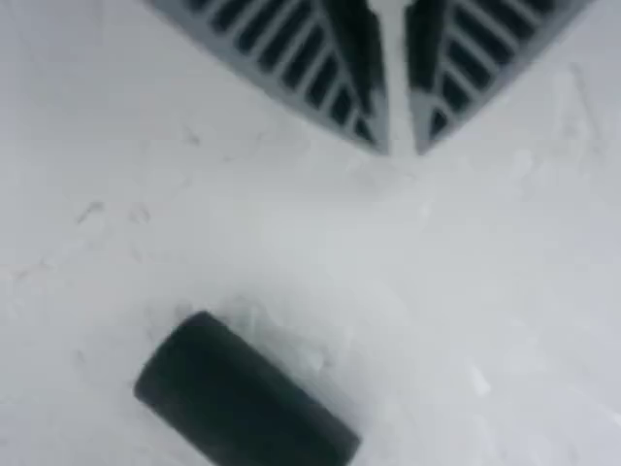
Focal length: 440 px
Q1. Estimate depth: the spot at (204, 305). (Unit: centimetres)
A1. 14.5 cm

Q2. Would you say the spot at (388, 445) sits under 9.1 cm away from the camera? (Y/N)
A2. N

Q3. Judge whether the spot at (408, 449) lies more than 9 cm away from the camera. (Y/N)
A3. Y

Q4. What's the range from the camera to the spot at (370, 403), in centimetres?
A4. 14.3 cm

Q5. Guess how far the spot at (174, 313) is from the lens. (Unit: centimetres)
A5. 14.4 cm

